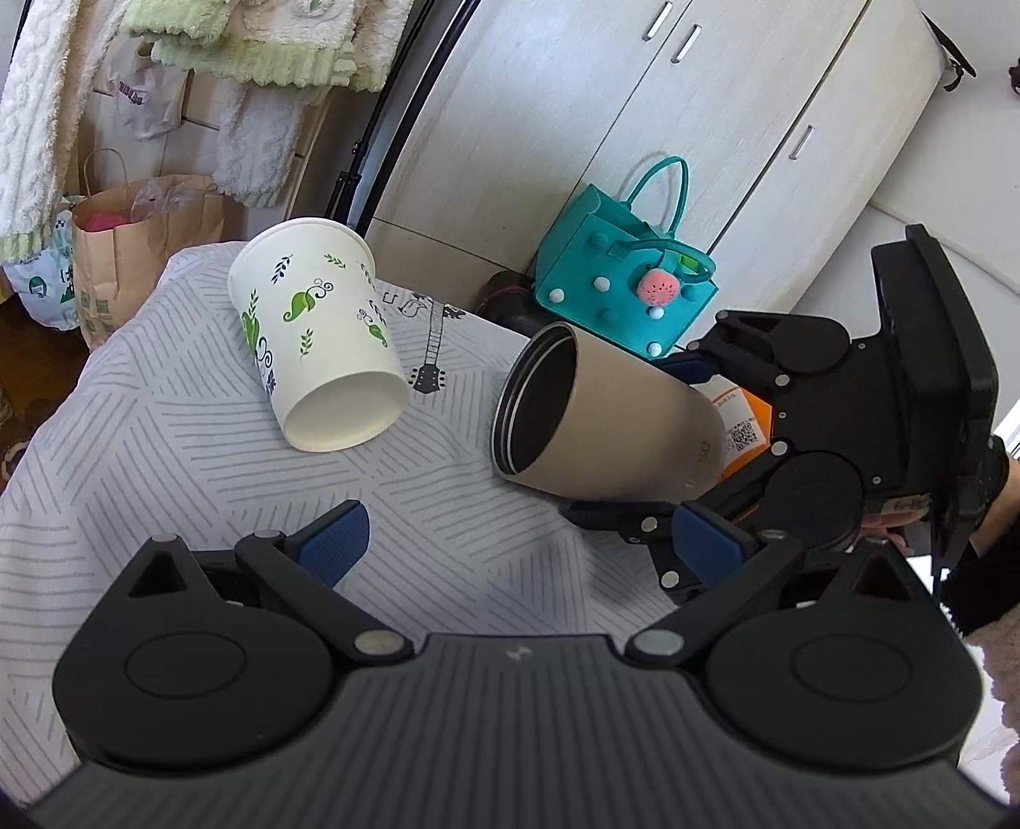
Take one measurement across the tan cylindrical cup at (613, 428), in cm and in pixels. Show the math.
True size ≈ 6.8 cm
Opposite edges: (584, 499), (641, 360)
Apparent size = √((641 − 584)² + (499 − 360)²) = 150 px
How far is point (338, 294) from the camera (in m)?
0.168
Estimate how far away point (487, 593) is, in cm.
17.4
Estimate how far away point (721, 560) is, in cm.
10.5
